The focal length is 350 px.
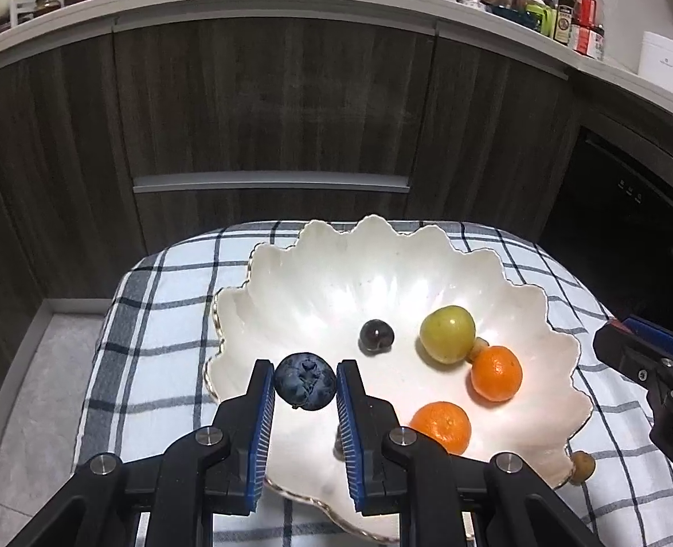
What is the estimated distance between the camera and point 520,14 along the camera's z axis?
0.587 metres

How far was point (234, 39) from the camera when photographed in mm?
497

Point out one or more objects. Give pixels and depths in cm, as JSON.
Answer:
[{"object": "blueberry", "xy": [305, 382], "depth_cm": 11.5}]

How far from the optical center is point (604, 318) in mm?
358

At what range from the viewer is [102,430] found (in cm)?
19.7

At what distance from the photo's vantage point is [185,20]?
0.454m

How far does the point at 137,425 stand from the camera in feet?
0.690

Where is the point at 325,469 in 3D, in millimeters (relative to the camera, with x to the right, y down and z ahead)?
(-5, 126, 202)

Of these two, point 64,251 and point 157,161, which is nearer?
point 157,161

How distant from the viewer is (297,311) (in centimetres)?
30.0

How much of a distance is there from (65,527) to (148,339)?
0.262 metres

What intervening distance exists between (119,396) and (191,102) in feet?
1.776

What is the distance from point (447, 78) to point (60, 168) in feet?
2.715

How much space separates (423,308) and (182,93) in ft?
1.818

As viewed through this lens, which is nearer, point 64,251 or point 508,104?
point 508,104

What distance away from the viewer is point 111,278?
2.539ft

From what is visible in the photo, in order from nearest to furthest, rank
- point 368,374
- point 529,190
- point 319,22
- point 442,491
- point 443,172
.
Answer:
1. point 442,491
2. point 368,374
3. point 319,22
4. point 443,172
5. point 529,190

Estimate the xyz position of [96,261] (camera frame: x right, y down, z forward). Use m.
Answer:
(-0.595, -0.034, 0.729)
